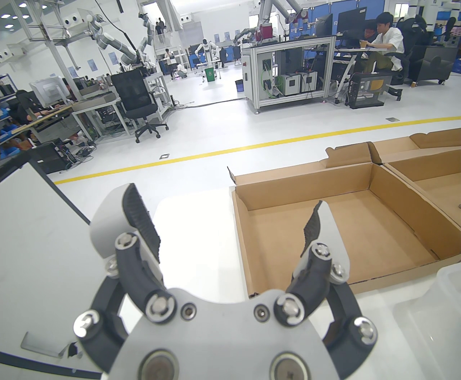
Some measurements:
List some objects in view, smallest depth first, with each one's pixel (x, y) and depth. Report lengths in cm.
open cardboard box: [392, 233], 29.7 cm
white desk: [200, 254], 35.2 cm
black computer monitor: [354, 19], 207.1 cm
white desk: [354, 53], 235.2 cm
black computer tower: [364, 90], 239.4 cm
black computer monitor: [323, 24], 249.7 cm
black computer tower: [50, 158], 254.5 cm
black office chair: [137, 103], 281.3 cm
blue trash bin: [239, 83], 399.1 cm
green trash bin: [209, 72], 527.7 cm

